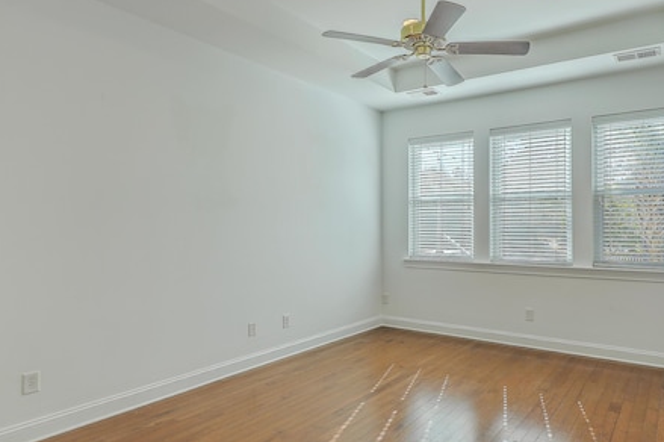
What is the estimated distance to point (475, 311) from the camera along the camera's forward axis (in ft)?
17.0

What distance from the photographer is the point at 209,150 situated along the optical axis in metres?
4.13

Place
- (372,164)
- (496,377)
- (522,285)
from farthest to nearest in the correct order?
(372,164)
(522,285)
(496,377)

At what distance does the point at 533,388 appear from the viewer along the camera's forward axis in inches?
141

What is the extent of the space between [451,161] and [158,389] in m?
3.83

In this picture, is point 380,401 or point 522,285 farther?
point 522,285

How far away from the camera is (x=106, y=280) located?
11.4 ft

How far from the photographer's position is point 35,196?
314 cm

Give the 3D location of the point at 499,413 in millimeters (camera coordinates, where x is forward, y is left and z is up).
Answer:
(3129, -1179, -1354)

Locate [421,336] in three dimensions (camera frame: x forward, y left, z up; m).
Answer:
(5.43, -1.07, -1.37)

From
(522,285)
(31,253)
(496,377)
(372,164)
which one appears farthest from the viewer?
(372,164)

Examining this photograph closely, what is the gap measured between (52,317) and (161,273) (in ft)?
2.52

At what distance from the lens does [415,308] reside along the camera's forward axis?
18.8ft

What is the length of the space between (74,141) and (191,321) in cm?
158

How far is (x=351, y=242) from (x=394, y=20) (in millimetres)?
2619

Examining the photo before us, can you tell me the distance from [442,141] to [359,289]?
6.80ft

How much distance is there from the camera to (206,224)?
4.11m

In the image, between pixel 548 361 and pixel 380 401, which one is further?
pixel 548 361

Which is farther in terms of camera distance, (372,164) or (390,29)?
(372,164)

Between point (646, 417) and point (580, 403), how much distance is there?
0.44 m

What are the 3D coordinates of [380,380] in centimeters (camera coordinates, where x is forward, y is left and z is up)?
(393, -42, -136)

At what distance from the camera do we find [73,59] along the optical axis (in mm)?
3313

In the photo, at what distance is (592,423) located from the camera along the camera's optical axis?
289cm
